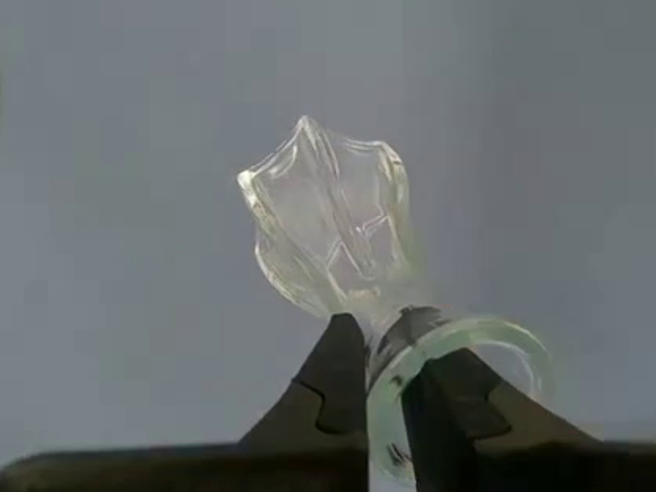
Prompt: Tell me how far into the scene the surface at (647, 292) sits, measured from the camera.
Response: 325 mm

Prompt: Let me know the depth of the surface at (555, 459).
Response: 42 mm

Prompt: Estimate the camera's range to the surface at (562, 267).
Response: 314 mm

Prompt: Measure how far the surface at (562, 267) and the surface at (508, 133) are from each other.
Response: 89 mm

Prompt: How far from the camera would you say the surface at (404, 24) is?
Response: 278 mm

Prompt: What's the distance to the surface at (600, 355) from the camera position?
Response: 328 mm

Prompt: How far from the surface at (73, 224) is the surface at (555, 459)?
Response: 276 mm

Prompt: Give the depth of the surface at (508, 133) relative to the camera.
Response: 296 mm

